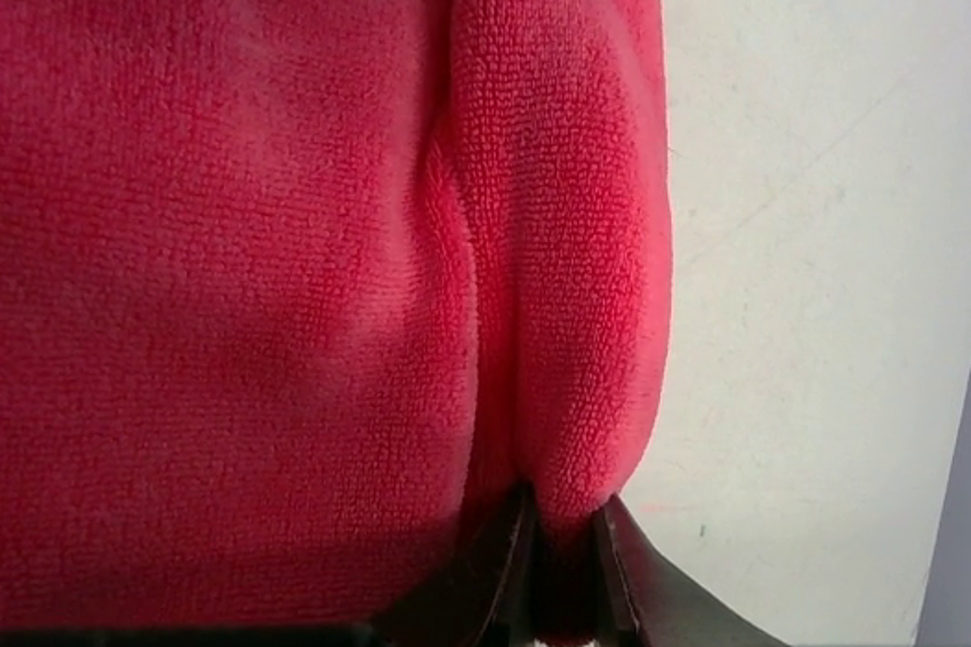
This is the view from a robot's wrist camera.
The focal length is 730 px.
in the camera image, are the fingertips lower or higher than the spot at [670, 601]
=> higher
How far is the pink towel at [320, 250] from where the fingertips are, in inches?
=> approximately 2.7 in
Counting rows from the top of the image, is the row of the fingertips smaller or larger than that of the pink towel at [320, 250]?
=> larger
